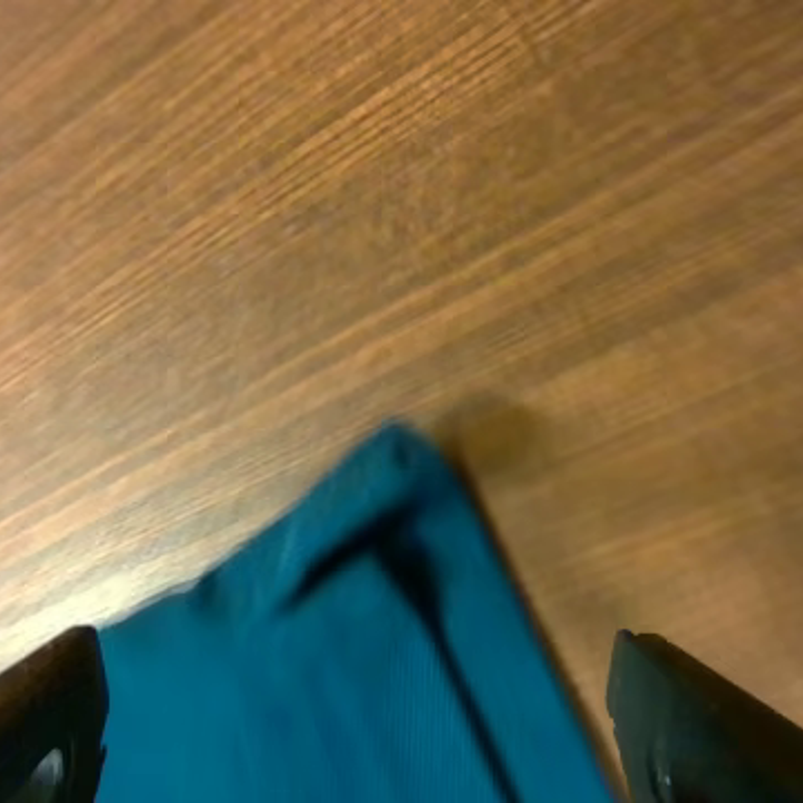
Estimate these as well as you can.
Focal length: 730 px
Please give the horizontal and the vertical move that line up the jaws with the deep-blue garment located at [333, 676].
0.8 centimeters left, 3.7 centimeters down
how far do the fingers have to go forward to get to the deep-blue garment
3.4 centimeters
